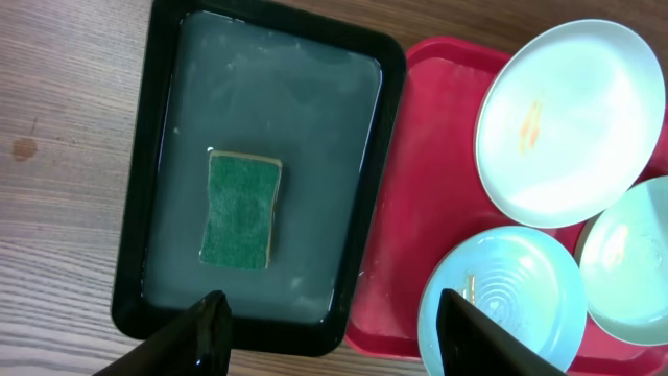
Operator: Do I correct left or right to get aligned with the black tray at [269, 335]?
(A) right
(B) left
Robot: B
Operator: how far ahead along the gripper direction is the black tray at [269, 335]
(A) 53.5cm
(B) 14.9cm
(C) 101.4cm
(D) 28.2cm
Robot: B
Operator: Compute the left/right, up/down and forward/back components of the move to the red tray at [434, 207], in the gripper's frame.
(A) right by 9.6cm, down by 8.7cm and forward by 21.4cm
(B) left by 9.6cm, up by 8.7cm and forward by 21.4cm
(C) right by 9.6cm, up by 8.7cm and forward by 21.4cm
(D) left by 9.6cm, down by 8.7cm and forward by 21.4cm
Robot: A
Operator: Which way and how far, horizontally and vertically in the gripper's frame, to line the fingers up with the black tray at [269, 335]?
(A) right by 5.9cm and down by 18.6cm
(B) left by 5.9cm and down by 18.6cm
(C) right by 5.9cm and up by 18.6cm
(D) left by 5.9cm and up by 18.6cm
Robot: B
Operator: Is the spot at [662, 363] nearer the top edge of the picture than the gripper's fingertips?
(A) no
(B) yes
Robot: A
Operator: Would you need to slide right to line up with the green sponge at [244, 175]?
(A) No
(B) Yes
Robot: A
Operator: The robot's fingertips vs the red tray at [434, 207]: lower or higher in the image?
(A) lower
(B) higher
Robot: A
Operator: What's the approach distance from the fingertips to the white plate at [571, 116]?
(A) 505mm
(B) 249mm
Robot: B
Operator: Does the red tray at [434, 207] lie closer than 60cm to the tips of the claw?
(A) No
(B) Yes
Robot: B
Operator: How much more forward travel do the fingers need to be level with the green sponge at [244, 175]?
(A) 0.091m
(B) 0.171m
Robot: B
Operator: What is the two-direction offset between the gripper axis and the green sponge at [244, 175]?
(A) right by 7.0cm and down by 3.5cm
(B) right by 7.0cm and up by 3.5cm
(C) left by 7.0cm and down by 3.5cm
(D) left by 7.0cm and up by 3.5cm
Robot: C
